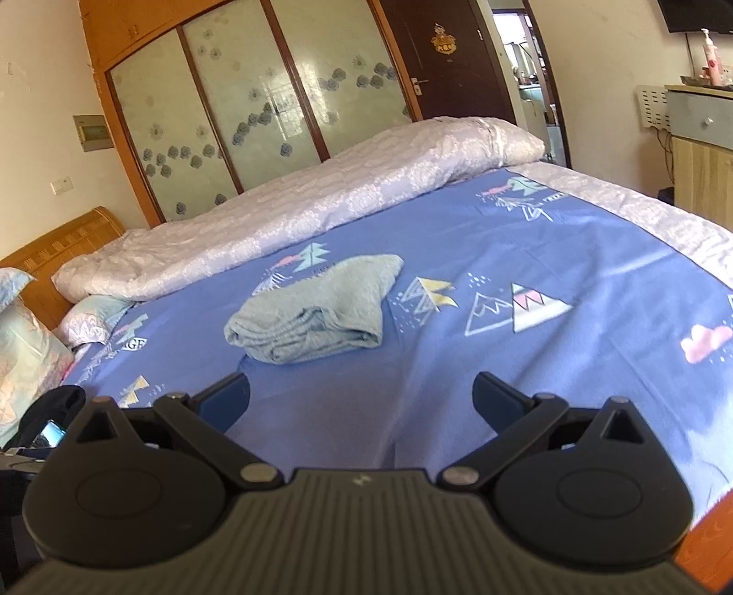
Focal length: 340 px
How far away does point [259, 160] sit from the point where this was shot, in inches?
around 82.5 inches
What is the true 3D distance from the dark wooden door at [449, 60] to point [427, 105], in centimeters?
around 44.0 centimeters
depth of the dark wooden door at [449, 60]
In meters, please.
around 2.018 meters
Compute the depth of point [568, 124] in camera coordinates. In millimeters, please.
around 1595 millimeters
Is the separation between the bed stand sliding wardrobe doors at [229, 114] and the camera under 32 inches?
no
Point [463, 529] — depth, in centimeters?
around 4.2 centimeters
